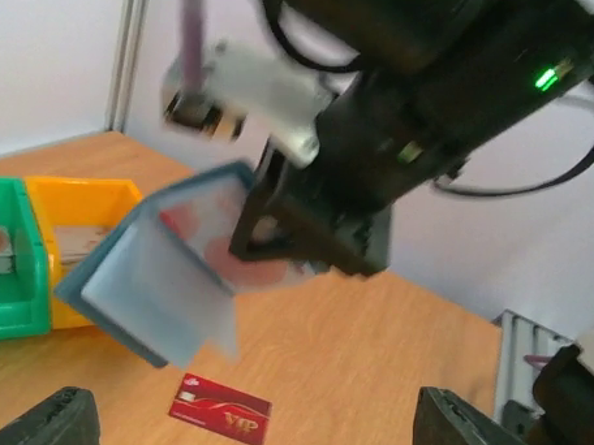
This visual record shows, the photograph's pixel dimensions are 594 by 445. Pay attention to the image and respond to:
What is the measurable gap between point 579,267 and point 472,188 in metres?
0.174

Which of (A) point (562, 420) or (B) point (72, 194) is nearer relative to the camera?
(A) point (562, 420)

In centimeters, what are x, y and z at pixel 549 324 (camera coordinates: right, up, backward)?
(35.8, -14.6, -75.1)

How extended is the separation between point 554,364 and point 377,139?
1.086 feet

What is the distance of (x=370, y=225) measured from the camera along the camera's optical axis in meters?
0.249

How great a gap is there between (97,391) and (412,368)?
0.342 metres

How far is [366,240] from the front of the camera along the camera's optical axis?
0.243 meters

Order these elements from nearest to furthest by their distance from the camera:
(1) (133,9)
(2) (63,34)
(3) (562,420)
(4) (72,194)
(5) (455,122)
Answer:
1. (5) (455,122)
2. (3) (562,420)
3. (4) (72,194)
4. (2) (63,34)
5. (1) (133,9)

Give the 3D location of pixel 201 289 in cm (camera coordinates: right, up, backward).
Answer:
(-6.3, -4.4, -33.0)

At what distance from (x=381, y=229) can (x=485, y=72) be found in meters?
0.090

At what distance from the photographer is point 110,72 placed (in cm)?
85.2

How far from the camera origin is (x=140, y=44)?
2.786 ft

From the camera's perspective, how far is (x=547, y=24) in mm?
178

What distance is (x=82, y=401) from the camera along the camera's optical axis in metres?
0.083

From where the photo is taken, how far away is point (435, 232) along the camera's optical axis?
0.757 meters

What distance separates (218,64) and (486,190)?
564 mm

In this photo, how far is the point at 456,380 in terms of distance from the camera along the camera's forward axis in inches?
23.18

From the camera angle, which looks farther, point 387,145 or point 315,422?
point 315,422

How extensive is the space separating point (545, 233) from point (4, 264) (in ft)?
2.173

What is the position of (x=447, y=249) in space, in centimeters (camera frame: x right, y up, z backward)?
(21.7, -3.9, -76.1)

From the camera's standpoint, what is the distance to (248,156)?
2.714ft

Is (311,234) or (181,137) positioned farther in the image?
(181,137)

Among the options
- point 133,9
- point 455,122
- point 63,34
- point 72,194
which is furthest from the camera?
point 133,9
